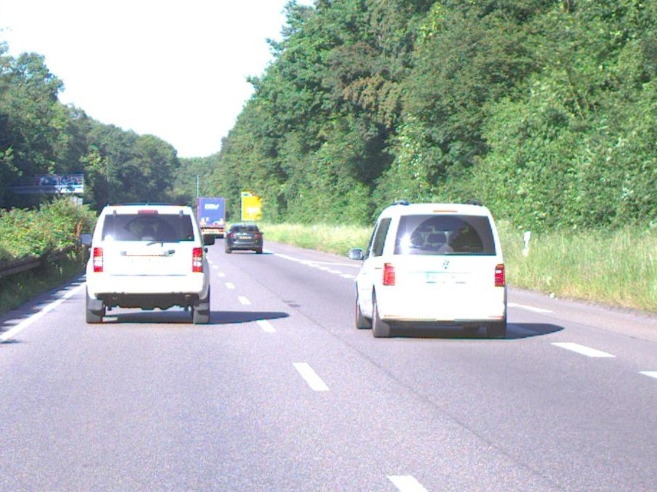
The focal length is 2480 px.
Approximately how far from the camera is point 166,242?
35.0 meters

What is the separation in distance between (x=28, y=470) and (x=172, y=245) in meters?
20.0

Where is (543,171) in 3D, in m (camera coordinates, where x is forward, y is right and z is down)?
(73.35, 6.29, -2.15)

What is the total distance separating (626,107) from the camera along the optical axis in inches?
2518

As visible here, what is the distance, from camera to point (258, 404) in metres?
21.0

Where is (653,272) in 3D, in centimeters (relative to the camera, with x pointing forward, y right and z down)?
(4487, 580, 48)

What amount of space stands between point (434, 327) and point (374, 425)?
13185 mm

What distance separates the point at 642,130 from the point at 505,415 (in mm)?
44913

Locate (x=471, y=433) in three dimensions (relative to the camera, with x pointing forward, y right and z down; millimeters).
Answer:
(18462, 1057, 1374)

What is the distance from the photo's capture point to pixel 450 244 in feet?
104

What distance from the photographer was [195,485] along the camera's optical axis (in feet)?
47.5

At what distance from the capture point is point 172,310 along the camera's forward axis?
35959 millimetres

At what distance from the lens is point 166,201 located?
35.5 meters

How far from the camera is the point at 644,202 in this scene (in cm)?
6030

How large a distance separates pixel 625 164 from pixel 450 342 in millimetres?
34710

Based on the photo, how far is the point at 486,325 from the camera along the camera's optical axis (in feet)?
106

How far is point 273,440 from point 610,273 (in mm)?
33094
